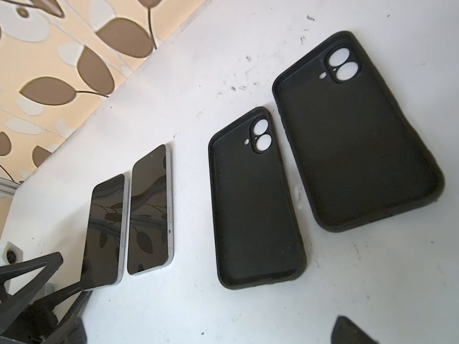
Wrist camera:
<question>Which side of the image, right or left, is farther from the phone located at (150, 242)?</question>
<answer>right</answer>
<question>From the camera's view, to sweep the phone away from the gripper, do you sweep to the right?</question>
<answer>no</answer>
